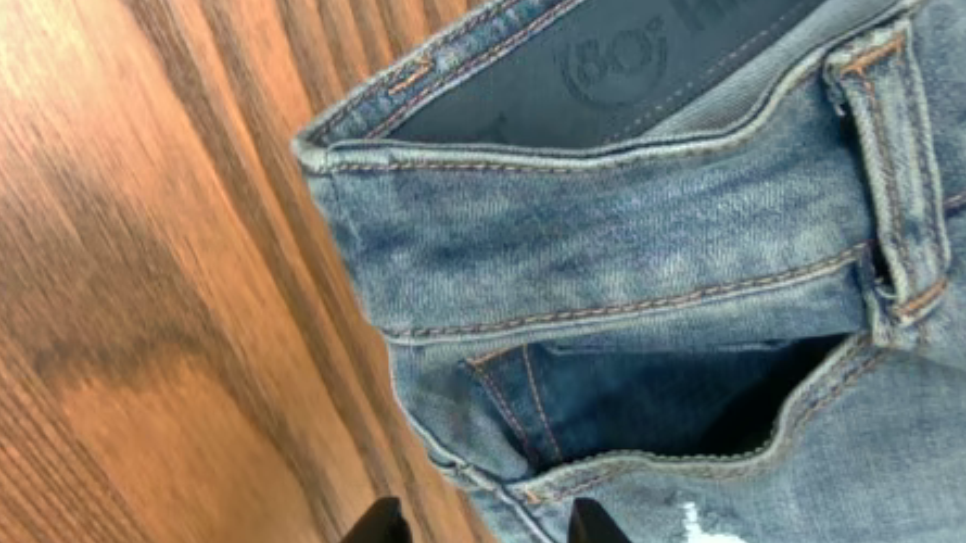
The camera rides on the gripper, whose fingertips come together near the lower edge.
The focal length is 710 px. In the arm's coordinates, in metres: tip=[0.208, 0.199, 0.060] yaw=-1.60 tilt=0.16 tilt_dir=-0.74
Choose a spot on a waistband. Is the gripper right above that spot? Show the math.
Waistband: pixel (504, 240)
Spot straight below the gripper: (459, 335)
Gap right in the image ≈ 0.009 m
Gap up in the image ≈ 0.021 m
Image right, in the arm's axes = (cos(yaw), sin(yaw)) = (cos(-1.60), sin(-1.60)) = (-0.029, -1.000)
Image up, in the arm's axes = (-sin(yaw), cos(yaw)) = (1.000, -0.029)
Move = gap right × image right + gap up × image up = 0.009 × (-0.029, -1.000) + 0.021 × (1.000, -0.029) = (0.021, -0.010) m
Target = tip + move = (0.208, 0.199) + (0.021, -0.010) = (0.229, 0.189) m
Length of the move = √(0.021² + (-0.010)²) = 0.023 m
Lined up (within 0.02 m)? 0.023 ≥ 0.02, so no
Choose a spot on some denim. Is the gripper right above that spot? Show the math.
Denim: pixel (789, 322)
Spot straight below the gripper: (459, 335)
Gap right in the image ≈ 0.076 m
Gap up in the image ≈ 0.001 m
Image right, in the arm's axes = (cos(yaw), sin(yaw)) = (cos(-1.60), sin(-1.60)) = (-0.029, -1.000)
Image up, in the arm's axes = (-sin(yaw), cos(yaw)) = (1.000, -0.029)
Move = gap right × image right + gap up × image up = 0.076 × (-0.029, -1.000) + 0.001 × (1.000, -0.029) = (-0.001, -0.076) m
Target = tip + move = (0.208, 0.199) + (-0.001, -0.076) = (0.207, 0.123) m
Length of the move = √((-0.001)² + (-0.076)²) = 0.076 m
Lined up (within 0.02 m)? 0.076 ≥ 0.02, so no
